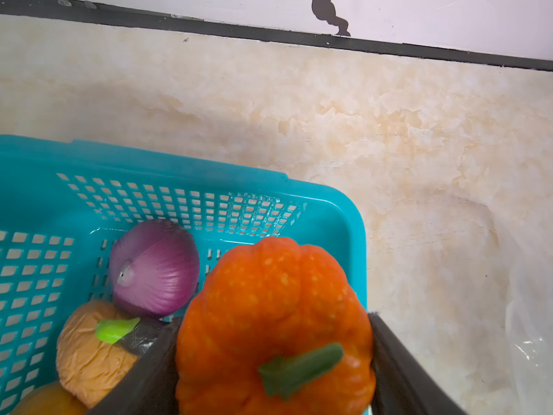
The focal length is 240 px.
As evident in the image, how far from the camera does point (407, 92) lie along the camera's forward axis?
1.159ft

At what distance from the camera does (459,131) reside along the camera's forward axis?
0.364 meters

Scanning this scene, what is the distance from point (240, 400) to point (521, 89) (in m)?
0.618

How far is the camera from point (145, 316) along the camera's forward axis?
0.581 feet

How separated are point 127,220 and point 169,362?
0.180 metres

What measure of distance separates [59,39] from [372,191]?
399 mm

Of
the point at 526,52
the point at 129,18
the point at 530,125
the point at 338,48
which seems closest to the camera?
the point at 129,18

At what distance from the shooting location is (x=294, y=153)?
29.1 cm

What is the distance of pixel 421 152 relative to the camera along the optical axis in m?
0.339

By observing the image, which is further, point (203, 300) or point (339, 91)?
point (339, 91)

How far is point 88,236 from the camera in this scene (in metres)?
0.218

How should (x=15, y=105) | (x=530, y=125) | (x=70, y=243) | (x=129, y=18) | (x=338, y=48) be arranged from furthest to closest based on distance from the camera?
(x=530, y=125) > (x=338, y=48) > (x=129, y=18) > (x=15, y=105) > (x=70, y=243)

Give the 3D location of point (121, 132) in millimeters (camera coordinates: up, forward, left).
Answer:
(75, 246, 167)

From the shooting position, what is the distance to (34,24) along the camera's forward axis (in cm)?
24.4

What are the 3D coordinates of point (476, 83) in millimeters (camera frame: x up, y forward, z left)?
(195, 393, -336)

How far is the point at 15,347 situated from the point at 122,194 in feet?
0.409

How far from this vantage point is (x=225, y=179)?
0.525ft

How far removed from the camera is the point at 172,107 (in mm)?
264

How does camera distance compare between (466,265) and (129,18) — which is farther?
(466,265)

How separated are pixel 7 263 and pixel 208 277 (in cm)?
17.5

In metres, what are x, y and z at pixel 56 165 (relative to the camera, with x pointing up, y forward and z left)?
(0.025, 0.142, 0.137)

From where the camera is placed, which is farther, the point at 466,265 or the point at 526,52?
the point at 526,52

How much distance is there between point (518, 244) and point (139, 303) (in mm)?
486
